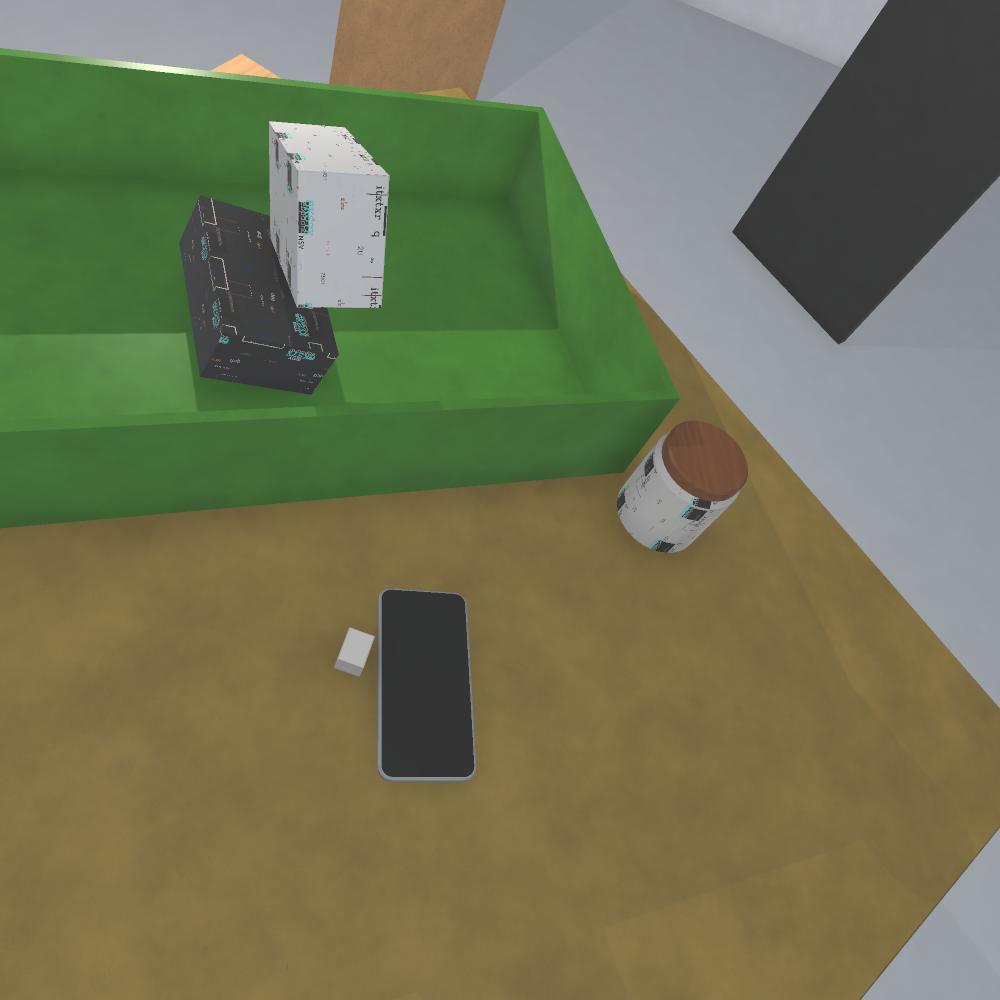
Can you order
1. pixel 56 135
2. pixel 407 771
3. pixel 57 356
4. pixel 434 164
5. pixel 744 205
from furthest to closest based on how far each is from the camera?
pixel 744 205
pixel 434 164
pixel 56 135
pixel 57 356
pixel 407 771

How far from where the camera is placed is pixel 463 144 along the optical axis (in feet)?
3.025

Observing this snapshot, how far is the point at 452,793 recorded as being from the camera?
0.621 m

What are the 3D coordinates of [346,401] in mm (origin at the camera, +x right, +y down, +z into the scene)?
(-142, -91, 777)

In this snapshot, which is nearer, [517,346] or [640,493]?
[640,493]

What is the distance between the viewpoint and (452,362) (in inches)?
33.16

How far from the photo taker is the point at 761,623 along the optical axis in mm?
792

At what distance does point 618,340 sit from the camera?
2.651ft

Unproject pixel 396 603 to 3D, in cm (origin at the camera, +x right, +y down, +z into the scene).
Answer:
(-8.3, 8.3, 67.9)

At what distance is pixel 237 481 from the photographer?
65.7 cm

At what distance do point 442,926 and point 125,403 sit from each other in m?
0.480

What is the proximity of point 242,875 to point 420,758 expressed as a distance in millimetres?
141

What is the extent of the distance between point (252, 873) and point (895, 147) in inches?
86.81

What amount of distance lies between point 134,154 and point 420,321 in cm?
31.9

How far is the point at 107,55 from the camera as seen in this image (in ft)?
6.894

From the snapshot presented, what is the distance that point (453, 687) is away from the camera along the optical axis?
0.656m

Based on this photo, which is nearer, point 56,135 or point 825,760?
point 825,760
